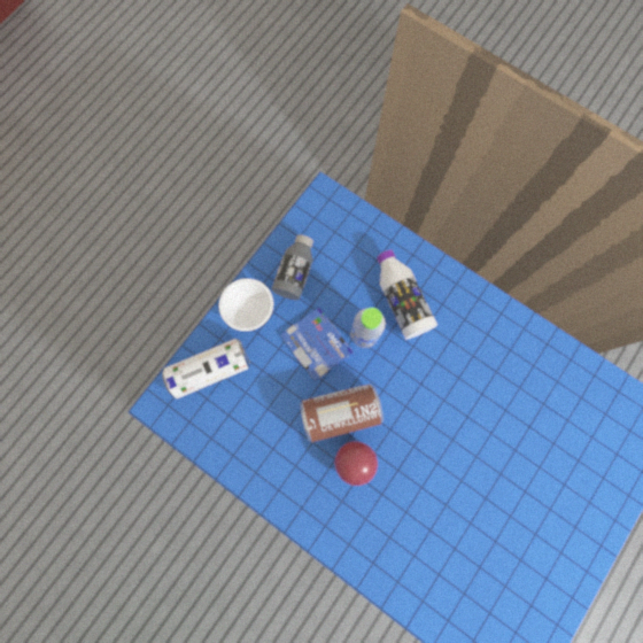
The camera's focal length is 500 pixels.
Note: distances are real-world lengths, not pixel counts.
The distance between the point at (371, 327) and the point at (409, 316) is 4.0 in.
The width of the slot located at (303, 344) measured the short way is 0.7 in.
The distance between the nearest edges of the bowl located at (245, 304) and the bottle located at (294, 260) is 0.2 in.
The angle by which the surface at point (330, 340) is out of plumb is 89°.
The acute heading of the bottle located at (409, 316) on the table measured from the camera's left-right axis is 67°.
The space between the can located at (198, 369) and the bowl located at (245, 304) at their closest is 0.6 in.
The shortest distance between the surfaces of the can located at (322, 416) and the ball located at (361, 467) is 0.6 in.
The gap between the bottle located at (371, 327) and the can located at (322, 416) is 2.6 in.
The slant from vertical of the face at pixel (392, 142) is 0°.
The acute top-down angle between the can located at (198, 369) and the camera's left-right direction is 23°.
